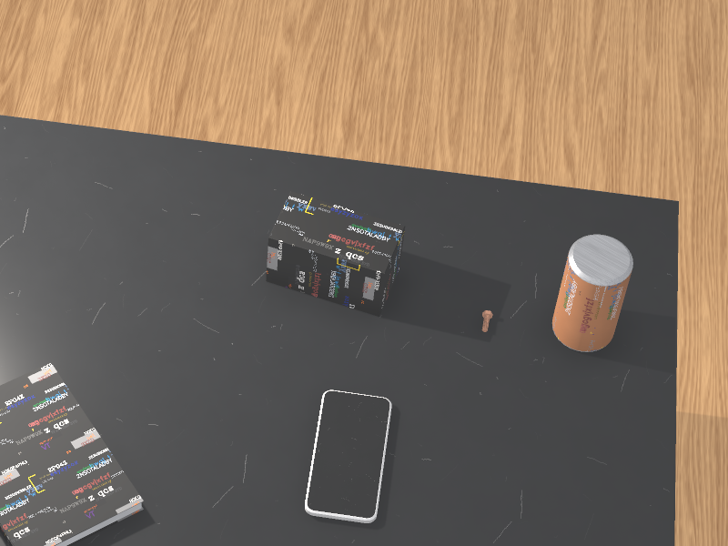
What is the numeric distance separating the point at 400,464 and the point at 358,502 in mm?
68

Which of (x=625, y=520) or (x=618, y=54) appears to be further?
(x=618, y=54)

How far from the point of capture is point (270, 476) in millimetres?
2044

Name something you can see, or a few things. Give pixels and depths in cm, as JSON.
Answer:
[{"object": "can", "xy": [591, 292], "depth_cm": 208.3}, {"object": "box", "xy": [334, 253], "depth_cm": 212.7}]

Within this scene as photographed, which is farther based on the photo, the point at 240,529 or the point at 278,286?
the point at 278,286

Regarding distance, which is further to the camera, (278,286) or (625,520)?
(278,286)

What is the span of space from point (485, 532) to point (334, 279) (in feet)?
1.037

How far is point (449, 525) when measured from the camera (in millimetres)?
2025

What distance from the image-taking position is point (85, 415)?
2.053 meters

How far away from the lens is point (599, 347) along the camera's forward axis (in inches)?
85.04

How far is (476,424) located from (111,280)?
0.414m

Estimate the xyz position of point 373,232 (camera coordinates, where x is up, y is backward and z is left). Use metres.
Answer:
(0.042, -2.148, -0.010)

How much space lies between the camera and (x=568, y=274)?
6.876 ft

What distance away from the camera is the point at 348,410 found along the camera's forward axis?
2.089m

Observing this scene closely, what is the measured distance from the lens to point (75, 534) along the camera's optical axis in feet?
6.461

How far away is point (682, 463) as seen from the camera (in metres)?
3.016

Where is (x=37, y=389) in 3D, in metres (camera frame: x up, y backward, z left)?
(-0.117, -2.068, 0.326)

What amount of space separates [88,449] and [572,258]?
51.9cm
